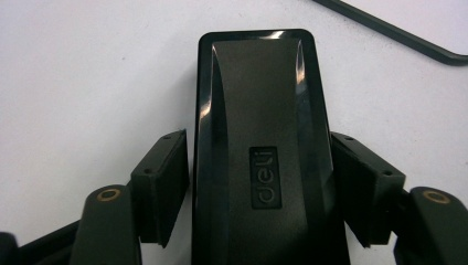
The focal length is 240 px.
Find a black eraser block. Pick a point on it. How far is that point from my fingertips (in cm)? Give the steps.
Where the fingertips would meet: at (254, 148), depth ≈ 11.4 cm
Black eraser block: at (264, 149), depth ≈ 8.0 cm
Forward = object depth − fingertip depth = 8.0 − 11.4 = -3.4 cm
Right of the fingertips ≈ 0.0 cm
Down from the fingertips ≈ -0.2 cm
Distance = √(forward² + right² + down²) = √((-3.4)² + 0.0² + (-0.2)²) = 3.4 cm
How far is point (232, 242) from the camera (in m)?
0.071
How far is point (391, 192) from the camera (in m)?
0.062
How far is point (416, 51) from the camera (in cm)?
12.8
